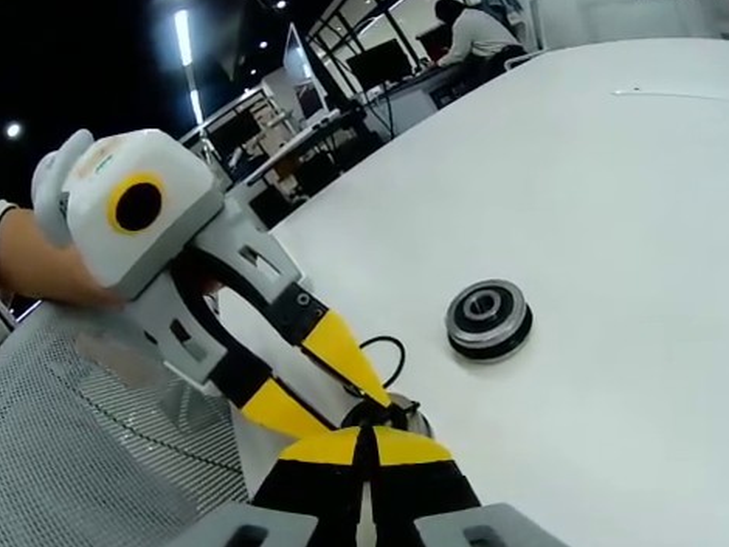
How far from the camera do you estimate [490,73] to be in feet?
5.37

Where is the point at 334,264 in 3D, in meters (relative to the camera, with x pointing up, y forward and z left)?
(0.009, 0.332, 0.031)

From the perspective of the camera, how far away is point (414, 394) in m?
0.16

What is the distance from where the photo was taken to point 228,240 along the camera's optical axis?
0.506ft

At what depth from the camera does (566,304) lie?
0.14m

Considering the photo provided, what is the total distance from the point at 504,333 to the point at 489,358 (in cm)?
1.6

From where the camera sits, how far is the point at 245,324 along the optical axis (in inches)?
13.24

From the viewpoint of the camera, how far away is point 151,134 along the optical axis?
0.11 meters

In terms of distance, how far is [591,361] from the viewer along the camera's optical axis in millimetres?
114

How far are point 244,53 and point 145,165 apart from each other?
0.85m

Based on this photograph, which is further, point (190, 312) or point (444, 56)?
point (444, 56)

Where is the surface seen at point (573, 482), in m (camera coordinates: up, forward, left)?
(-0.074, 0.081, -0.075)

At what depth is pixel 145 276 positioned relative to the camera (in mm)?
134

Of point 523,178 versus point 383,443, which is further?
point 523,178

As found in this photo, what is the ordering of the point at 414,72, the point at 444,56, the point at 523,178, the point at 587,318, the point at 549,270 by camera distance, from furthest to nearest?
the point at 414,72 > the point at 444,56 > the point at 523,178 > the point at 549,270 > the point at 587,318

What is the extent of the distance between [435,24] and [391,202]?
11.856 ft

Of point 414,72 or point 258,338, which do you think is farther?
point 414,72

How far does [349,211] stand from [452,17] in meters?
1.92

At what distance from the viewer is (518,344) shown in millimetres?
140

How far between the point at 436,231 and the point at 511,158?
134 mm

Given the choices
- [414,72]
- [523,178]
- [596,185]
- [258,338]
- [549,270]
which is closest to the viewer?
[549,270]

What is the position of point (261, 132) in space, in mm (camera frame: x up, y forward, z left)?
(1549, 3238, 1122)

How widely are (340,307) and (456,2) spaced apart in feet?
7.17
